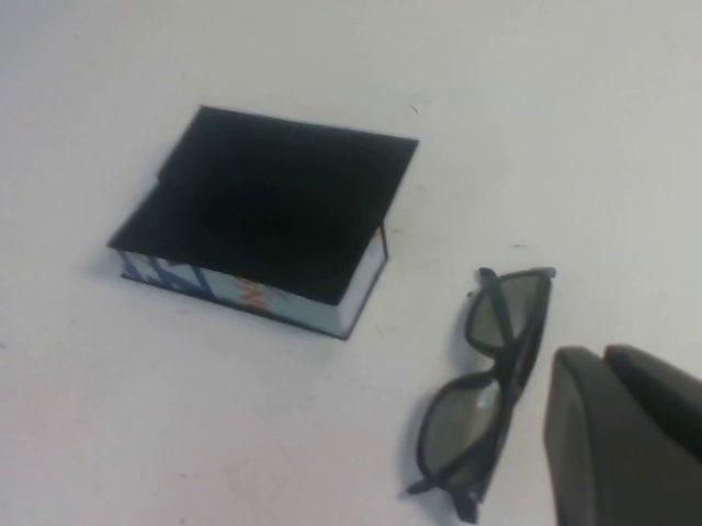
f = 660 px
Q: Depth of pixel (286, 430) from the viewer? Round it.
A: 37 cm
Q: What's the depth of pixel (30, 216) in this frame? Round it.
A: 51 cm
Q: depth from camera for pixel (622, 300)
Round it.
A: 38 cm
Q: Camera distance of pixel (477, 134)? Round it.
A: 49 cm
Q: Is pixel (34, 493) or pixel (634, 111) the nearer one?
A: pixel (34, 493)
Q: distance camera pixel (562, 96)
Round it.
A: 50 cm
